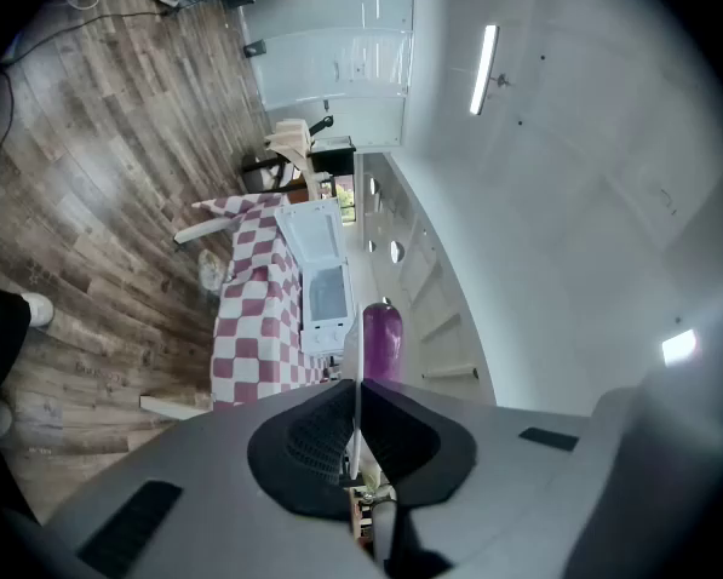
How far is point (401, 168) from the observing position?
2.940 m

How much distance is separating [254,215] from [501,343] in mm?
2230

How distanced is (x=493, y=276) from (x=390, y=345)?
2.317 m

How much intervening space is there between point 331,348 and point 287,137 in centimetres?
190.8

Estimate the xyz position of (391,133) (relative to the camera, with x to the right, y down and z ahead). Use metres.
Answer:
(0.604, -2.986, 2.872)

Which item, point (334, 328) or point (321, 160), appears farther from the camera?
point (321, 160)

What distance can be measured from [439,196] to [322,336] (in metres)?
2.807

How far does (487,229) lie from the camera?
2.246 m

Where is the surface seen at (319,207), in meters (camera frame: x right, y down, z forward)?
(-0.150, -0.293, 0.611)

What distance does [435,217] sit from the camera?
7.597ft

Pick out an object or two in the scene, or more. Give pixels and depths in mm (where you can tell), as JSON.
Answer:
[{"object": "eggplant", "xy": [383, 340], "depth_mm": 142}, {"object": "plate", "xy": [356, 345]}, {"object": "white microwave", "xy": [316, 284], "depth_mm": 886}, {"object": "red-and-white checked table", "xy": [251, 333], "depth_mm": 519}]

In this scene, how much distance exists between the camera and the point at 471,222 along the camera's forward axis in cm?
230.2

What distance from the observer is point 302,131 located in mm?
1389

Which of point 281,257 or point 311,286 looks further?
point 311,286

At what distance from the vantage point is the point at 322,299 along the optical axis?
2.783 feet

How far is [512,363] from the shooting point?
1438 millimetres

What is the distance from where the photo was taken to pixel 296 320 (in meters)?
0.748

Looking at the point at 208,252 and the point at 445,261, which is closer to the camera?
the point at 208,252
